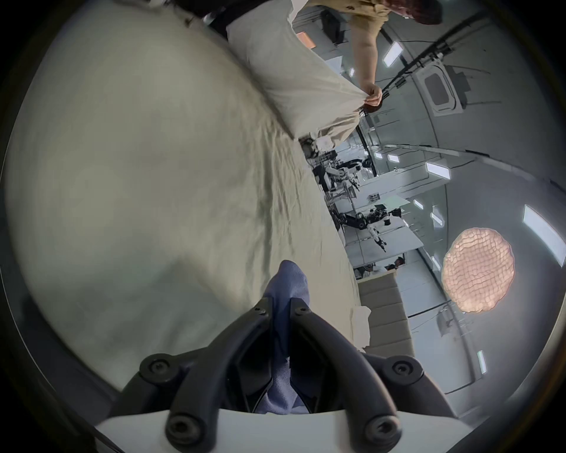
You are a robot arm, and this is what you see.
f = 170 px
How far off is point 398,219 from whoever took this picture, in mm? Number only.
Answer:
3543
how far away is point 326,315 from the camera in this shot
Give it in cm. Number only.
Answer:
43.1
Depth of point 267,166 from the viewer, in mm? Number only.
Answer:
385
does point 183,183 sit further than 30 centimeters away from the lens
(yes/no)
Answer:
no
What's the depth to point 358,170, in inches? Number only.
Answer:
148.2
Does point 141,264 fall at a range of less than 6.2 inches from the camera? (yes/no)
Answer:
yes
